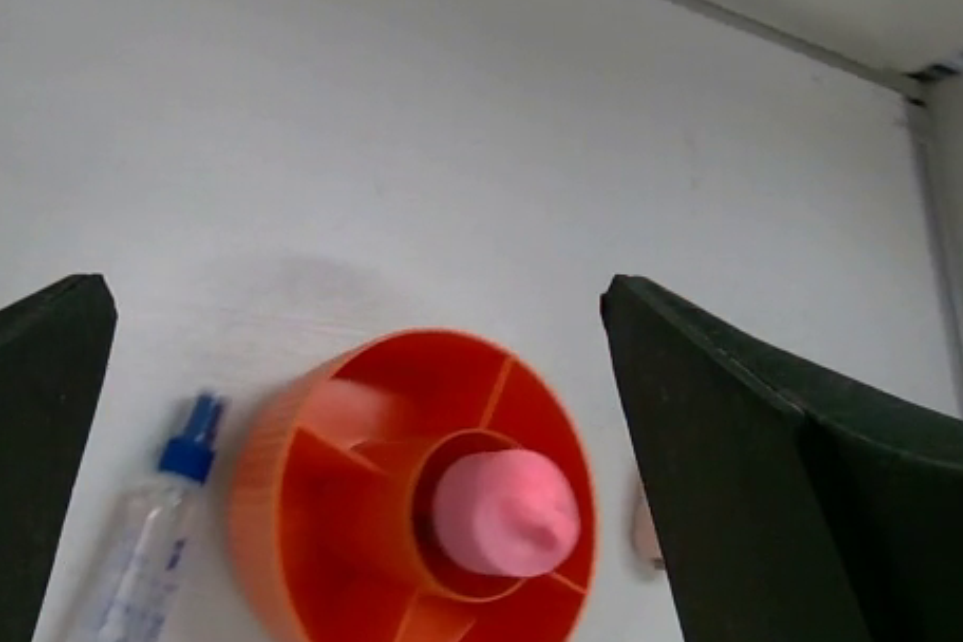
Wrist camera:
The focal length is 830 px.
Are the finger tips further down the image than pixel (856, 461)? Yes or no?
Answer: No.
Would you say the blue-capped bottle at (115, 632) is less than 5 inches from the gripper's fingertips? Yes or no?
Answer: No.
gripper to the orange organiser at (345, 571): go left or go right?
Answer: Left.
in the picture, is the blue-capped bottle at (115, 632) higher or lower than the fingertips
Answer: Lower.
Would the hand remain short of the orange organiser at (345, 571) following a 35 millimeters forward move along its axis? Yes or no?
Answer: No.
